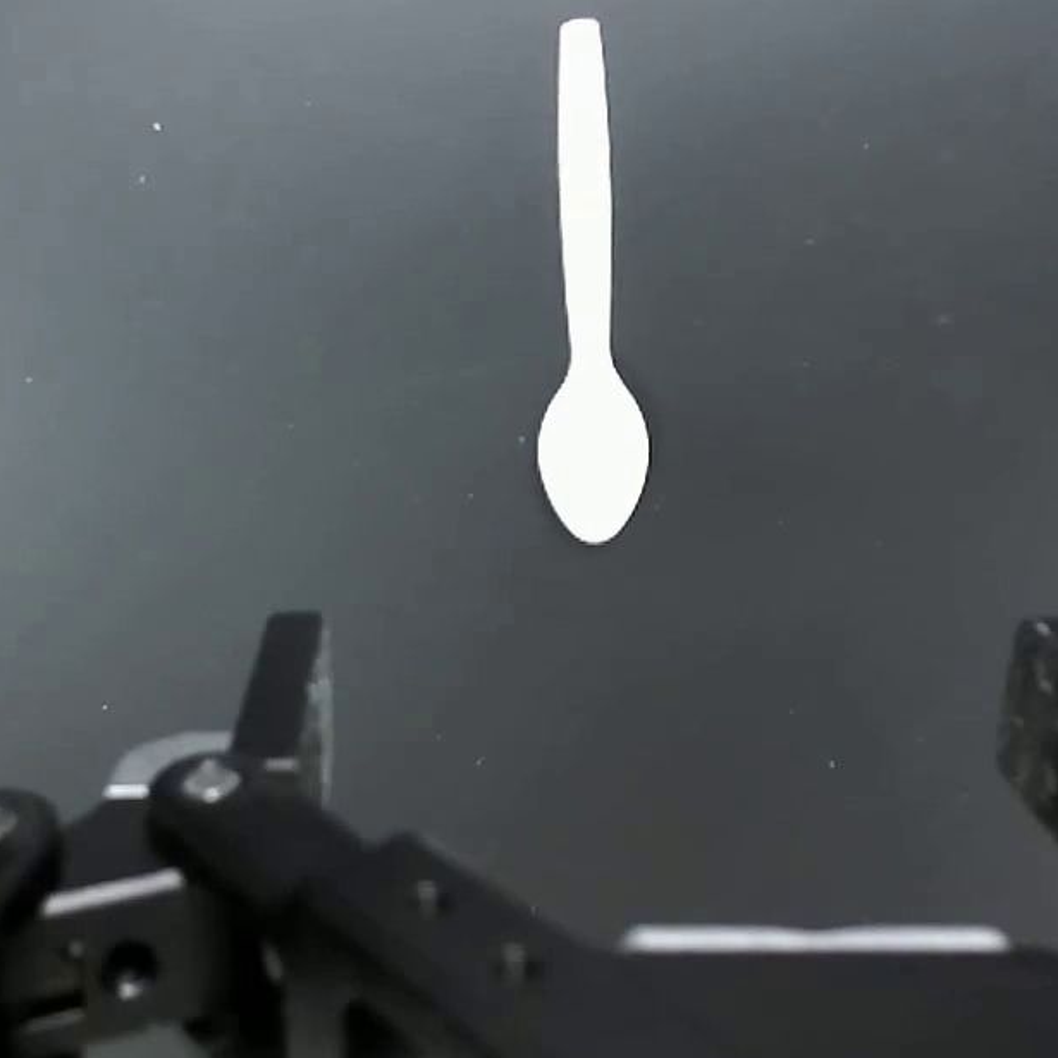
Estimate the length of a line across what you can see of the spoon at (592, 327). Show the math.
Actual size ≈ 14.9 cm
Endpoints: (592, 21), (592, 544)
Size in pixels = 544 - 21 = 523 px
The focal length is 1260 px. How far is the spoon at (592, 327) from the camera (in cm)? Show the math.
Depth = focal length × actual size / size in pixels = 1260 × 14.9 / 523 = 35.9 cm
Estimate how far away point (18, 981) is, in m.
0.101
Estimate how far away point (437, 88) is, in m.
0.344
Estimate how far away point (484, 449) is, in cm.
37.8
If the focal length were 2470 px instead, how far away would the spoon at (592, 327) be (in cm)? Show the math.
Depth = focal length × actual size / size in pixels = 2470 × 14.9 / 523 = 70.4 cm
